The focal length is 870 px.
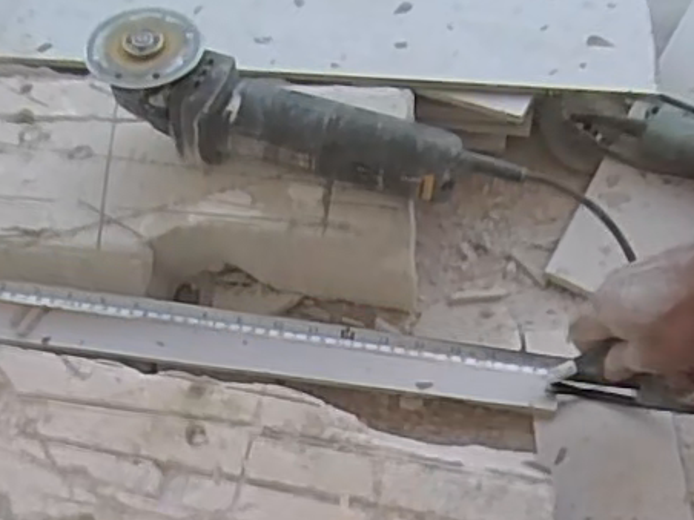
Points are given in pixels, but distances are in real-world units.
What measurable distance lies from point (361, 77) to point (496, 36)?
0.417ft

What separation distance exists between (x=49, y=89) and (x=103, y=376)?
28.6 cm

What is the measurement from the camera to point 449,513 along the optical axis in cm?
53.0

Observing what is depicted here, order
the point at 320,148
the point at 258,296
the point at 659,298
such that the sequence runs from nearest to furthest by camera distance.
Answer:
the point at 659,298
the point at 320,148
the point at 258,296

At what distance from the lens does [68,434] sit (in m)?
0.571

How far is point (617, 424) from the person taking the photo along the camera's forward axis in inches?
25.42

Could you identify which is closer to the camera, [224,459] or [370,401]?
[224,459]

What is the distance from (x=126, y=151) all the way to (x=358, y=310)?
0.750 ft

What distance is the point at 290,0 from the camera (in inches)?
31.80

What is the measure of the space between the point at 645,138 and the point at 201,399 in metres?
0.455

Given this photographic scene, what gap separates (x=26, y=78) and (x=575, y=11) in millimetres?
492

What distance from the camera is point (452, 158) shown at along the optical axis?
24.69 inches

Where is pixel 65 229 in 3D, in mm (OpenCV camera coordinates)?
(-212, -23, 661)

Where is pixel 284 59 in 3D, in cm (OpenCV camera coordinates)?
(-5.4, -17.6, 75.8)

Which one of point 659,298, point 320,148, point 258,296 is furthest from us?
point 258,296

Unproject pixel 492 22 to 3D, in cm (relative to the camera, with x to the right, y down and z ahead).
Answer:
(12.9, -21.1, 76.7)

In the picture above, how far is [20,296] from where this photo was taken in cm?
63.6

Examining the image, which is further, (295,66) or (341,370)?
(295,66)

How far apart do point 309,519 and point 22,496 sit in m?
0.179

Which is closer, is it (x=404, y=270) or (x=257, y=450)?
(x=257, y=450)

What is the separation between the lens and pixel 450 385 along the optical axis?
64.6 centimetres

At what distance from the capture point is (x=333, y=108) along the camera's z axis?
0.637 meters

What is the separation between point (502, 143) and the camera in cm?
78.0
